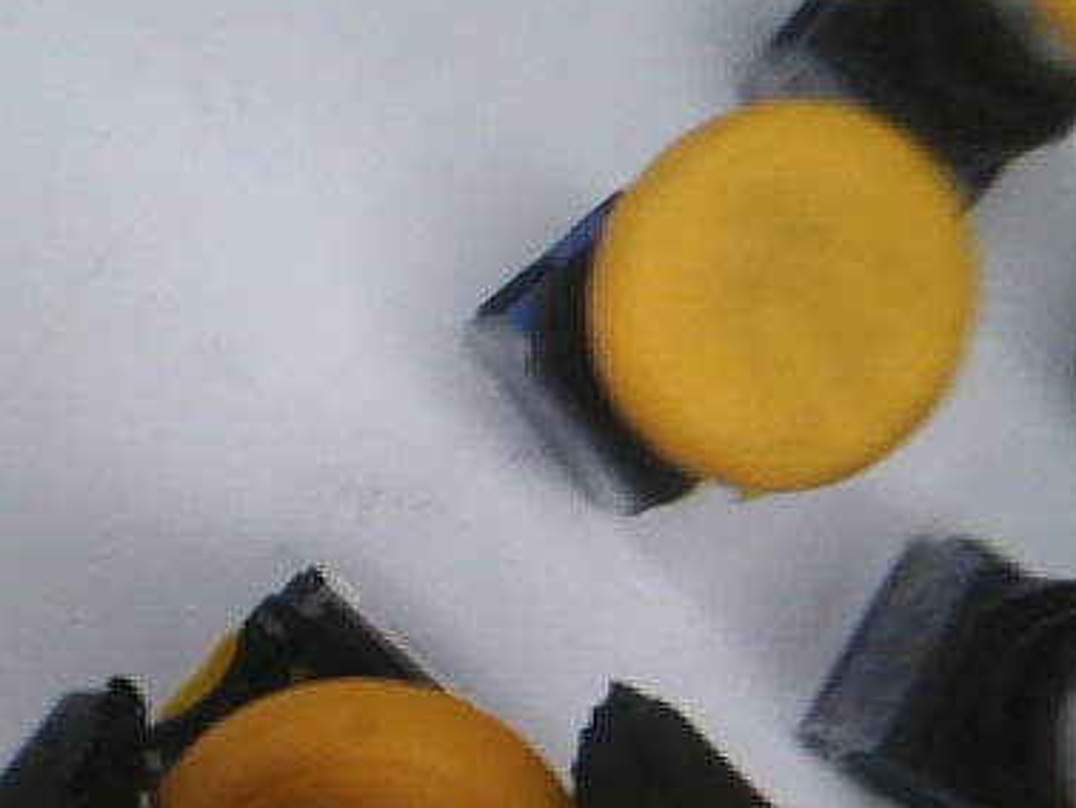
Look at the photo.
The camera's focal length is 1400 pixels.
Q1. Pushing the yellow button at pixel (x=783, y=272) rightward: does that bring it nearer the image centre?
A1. no

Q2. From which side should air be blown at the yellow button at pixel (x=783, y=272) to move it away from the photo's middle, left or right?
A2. left

